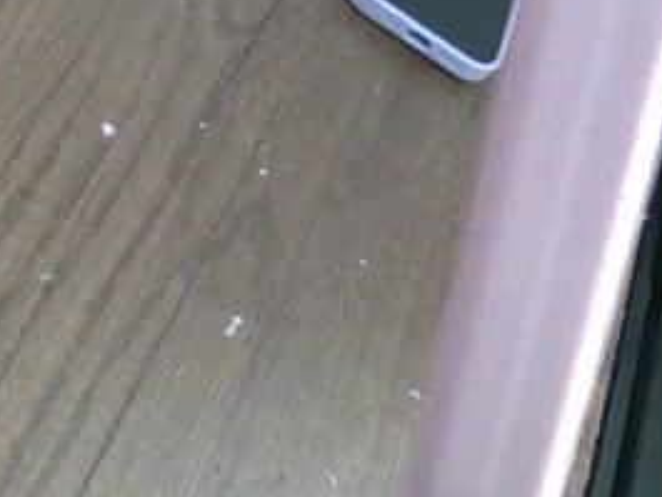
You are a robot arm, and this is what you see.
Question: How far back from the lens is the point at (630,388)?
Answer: Around 411mm.

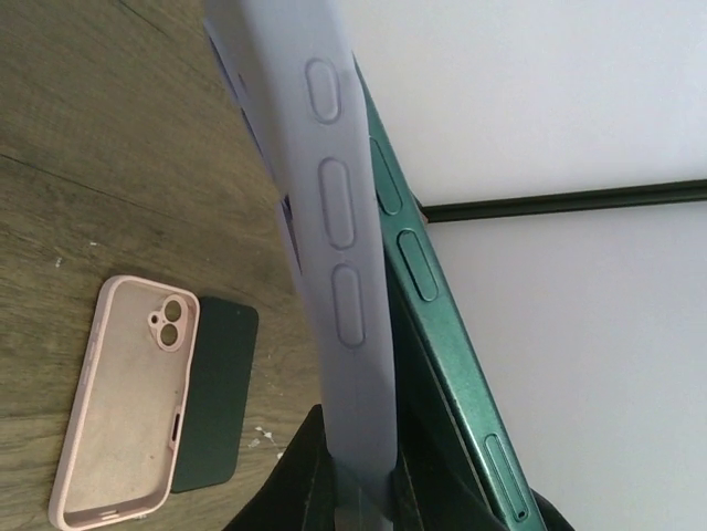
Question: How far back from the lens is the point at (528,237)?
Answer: Around 849mm.

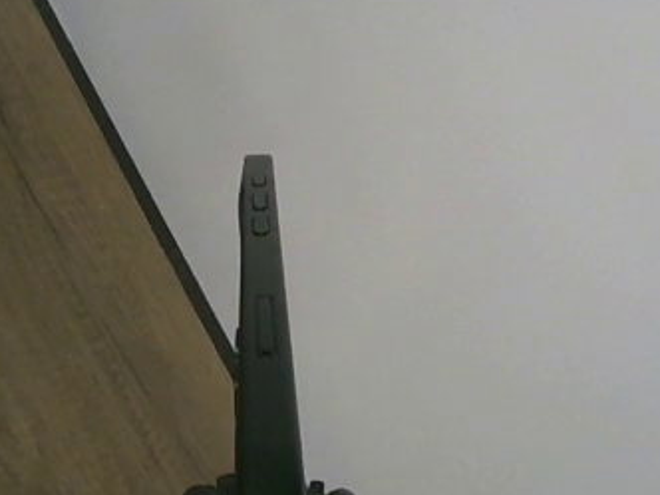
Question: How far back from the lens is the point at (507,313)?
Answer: Around 481mm.

